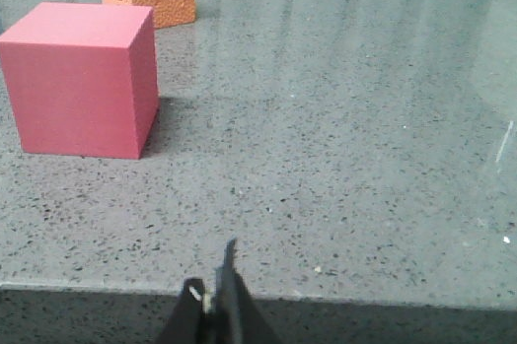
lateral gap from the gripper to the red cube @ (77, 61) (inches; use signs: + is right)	-2.4
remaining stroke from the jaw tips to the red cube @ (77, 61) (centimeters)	12.8
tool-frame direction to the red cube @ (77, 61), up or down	up
